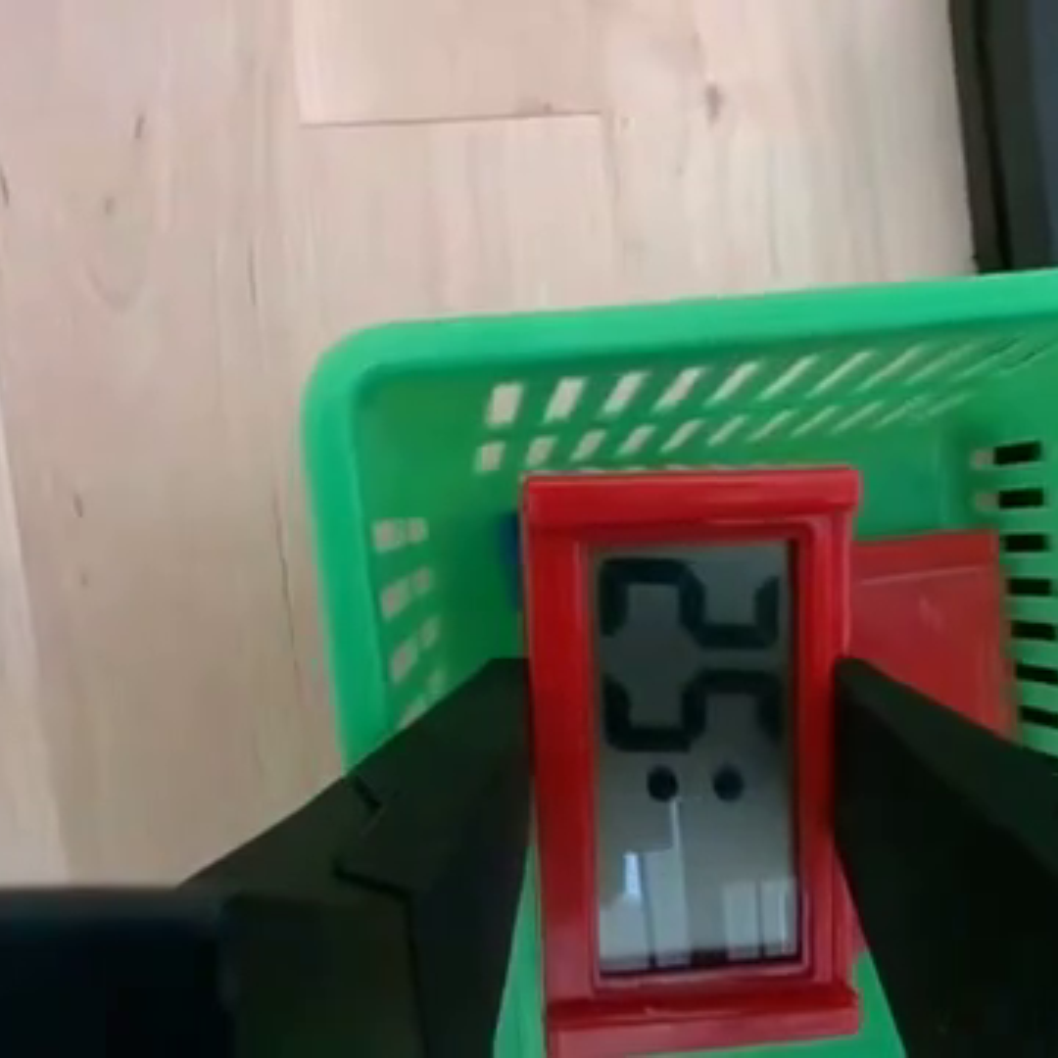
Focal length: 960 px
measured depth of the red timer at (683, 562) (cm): 10.0
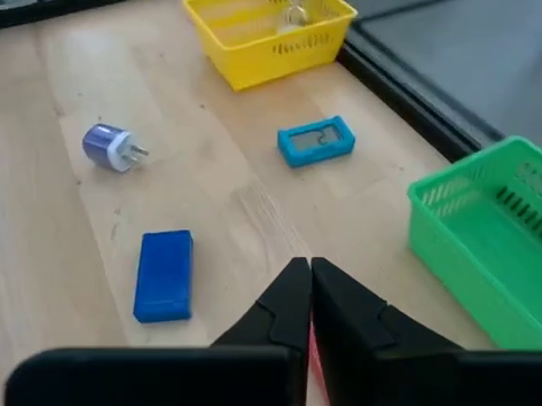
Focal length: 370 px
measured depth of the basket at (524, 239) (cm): 28.2
